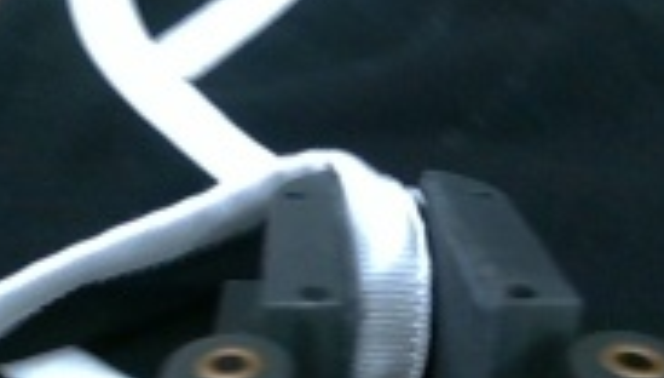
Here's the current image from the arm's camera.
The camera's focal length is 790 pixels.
the depth at the point at (437, 78) (centimetres)?
16.9 cm
Which one's further back, the point at (371, 63) or the point at (150, 238)?
The point at (371, 63)
What distance separates the point at (96, 169) from the camera (centimetres)?
15.0 cm
Tell me how far into the scene the point at (143, 372) sits, measured from the camera. (Unit: centimetres)
12.2 cm
How far does the point at (107, 343) lie from the point of view of this shot (centimetres)?
12.5 cm
